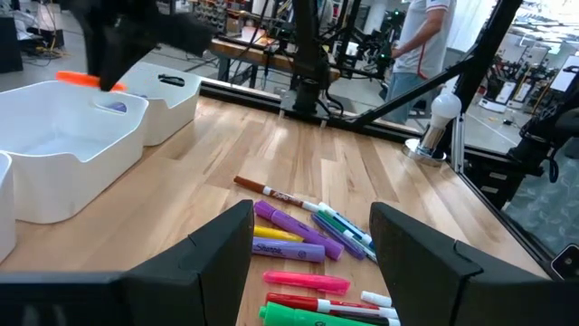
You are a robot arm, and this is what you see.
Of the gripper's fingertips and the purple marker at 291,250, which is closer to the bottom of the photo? The purple marker at 291,250
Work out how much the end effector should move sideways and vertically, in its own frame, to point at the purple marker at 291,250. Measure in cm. Left 1.0 cm, down 13.7 cm
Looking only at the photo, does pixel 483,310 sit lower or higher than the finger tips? Lower
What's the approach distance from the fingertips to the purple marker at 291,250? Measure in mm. 167 mm
